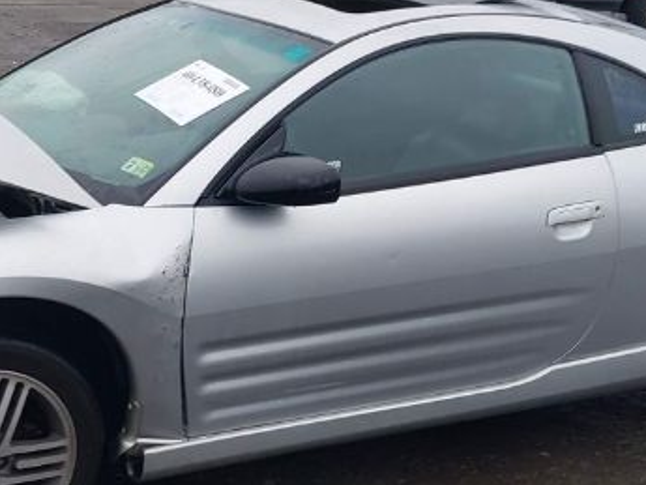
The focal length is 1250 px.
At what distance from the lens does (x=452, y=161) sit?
399 centimetres

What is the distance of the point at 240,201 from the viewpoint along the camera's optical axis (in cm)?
357

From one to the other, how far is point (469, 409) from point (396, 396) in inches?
11.7

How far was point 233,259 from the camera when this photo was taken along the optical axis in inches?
138

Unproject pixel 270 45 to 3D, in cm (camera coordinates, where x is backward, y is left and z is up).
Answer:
(-408, 17, 65)

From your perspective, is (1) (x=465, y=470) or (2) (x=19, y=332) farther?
(1) (x=465, y=470)

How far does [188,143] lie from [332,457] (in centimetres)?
127

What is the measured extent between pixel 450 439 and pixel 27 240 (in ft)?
6.21

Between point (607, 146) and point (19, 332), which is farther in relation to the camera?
point (607, 146)

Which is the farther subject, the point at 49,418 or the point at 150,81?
the point at 150,81

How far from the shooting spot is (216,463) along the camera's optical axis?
3.63 metres

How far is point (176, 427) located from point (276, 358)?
0.35 metres

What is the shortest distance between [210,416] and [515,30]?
1.71 metres

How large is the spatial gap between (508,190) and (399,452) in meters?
1.02

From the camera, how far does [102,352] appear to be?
11.6 feet

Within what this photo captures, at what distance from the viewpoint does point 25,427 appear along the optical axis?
3.42 m

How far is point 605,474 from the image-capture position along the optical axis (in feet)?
14.3

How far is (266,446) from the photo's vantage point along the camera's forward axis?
12.1 ft

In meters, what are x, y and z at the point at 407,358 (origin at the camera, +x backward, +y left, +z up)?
(-3.88, -0.26, -0.36)

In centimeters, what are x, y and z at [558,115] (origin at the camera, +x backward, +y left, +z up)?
(-426, -79, 43)

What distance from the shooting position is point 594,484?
4.30 meters
